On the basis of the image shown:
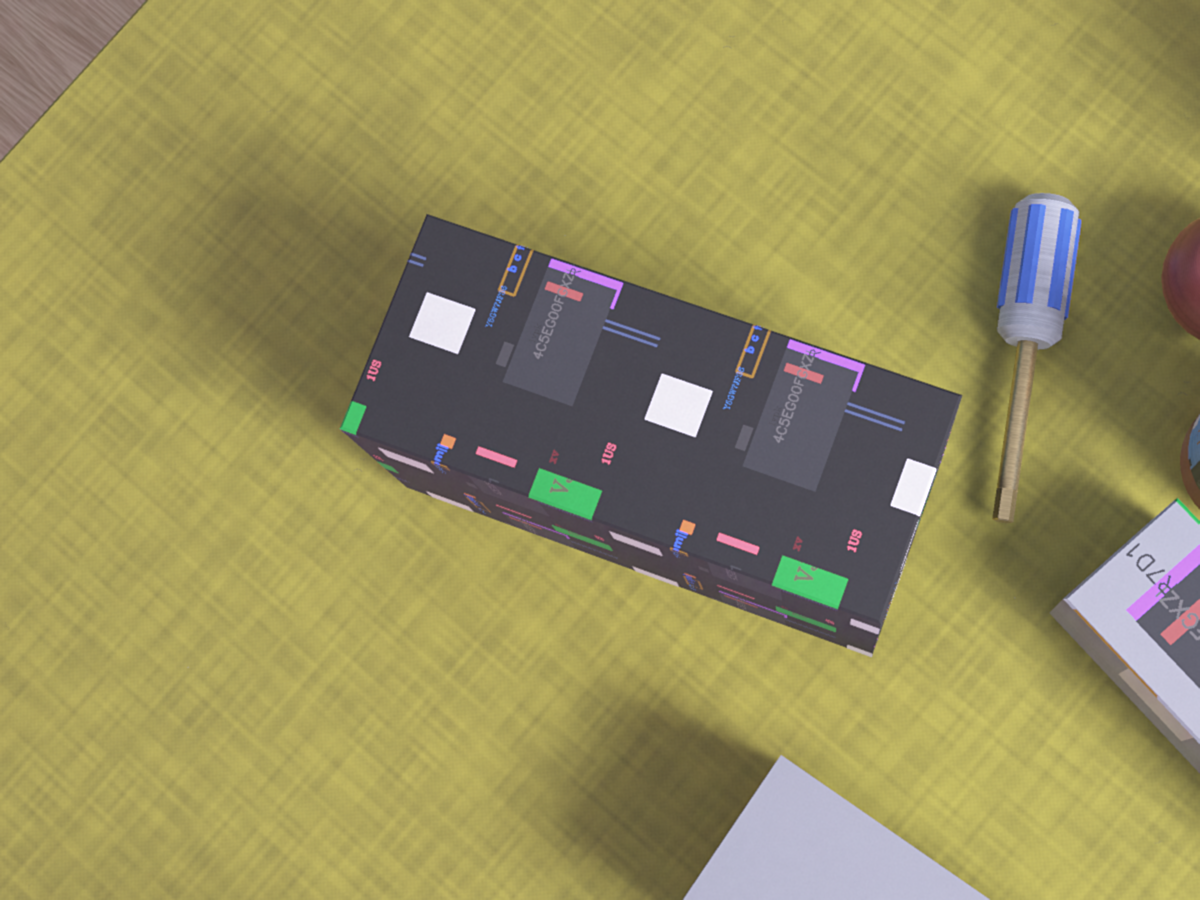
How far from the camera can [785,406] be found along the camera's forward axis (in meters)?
0.54

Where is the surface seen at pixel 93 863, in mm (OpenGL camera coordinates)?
(-162, -132, -632)

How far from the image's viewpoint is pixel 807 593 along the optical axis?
1.739ft

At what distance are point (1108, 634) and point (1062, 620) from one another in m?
0.03

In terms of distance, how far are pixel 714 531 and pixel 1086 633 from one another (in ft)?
0.42

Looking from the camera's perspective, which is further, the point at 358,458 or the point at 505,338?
the point at 358,458

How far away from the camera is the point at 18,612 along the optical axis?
2.137 feet

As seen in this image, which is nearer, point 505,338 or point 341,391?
point 505,338

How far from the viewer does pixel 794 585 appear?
531mm

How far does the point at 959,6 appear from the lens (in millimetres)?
657

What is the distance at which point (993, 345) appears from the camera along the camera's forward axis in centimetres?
63.4

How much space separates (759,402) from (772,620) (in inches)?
4.12

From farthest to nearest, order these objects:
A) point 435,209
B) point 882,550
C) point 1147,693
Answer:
point 435,209 > point 1147,693 > point 882,550

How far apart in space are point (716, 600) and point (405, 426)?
13.0cm

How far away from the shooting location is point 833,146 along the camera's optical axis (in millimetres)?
653

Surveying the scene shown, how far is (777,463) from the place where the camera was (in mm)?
538

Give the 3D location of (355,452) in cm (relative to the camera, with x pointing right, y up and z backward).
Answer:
(-8.0, -0.1, -65.0)
